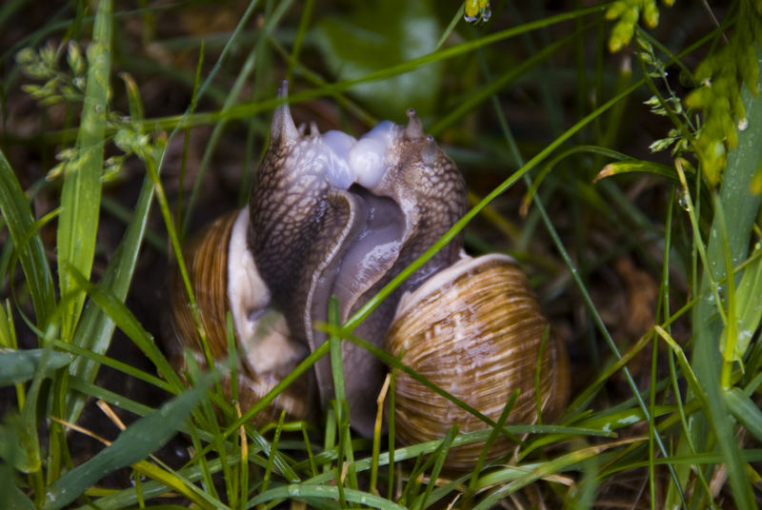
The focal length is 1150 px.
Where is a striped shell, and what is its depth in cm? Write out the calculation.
Location: (473, 355)
Edges: (449, 467), (498, 254)
Apparent span = sqrt((498 - 449)**2 + (467 - 254)**2) = 219 px
True span ~ 3.8 cm
Depth = focal length * true span / apparent span = 1150 * 3.8 / 219 = 20.0 cm
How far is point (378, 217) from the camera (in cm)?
21.3
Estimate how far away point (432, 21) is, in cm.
26.2
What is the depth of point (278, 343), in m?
0.219
